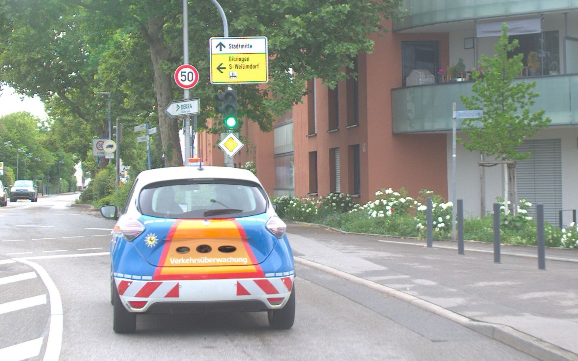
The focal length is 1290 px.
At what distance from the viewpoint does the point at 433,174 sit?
120 feet

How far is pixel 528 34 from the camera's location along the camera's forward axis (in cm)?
3331

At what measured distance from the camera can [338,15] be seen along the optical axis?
100ft

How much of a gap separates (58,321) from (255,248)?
3023 mm

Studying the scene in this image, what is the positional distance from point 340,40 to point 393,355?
72.2 ft

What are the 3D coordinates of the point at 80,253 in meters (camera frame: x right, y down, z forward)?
(-3.91, 1.36, 24.13)

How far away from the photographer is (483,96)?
27544mm

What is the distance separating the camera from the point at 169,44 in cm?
3637

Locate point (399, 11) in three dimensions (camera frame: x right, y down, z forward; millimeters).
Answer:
(2773, -4216, 32335)

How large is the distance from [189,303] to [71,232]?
1928 centimetres

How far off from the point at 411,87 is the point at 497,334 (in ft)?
82.7

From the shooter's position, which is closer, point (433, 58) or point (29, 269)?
point (29, 269)

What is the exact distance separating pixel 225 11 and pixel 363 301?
18.9 m

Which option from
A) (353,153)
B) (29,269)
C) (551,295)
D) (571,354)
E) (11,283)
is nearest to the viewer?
(571,354)

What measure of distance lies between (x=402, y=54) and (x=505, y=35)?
3699 mm

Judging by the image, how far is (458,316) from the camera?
13025 mm

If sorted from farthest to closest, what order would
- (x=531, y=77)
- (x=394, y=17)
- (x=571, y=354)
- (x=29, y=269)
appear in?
(x=394, y=17) → (x=531, y=77) → (x=29, y=269) → (x=571, y=354)

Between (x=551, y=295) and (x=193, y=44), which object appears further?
(x=193, y=44)

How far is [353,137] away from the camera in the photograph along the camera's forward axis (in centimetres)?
4021

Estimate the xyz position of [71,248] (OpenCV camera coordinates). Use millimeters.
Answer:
(-4224, 1328, 24967)

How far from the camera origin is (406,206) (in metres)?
29.6

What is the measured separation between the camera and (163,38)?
36126 mm

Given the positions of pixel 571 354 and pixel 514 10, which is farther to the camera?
pixel 514 10
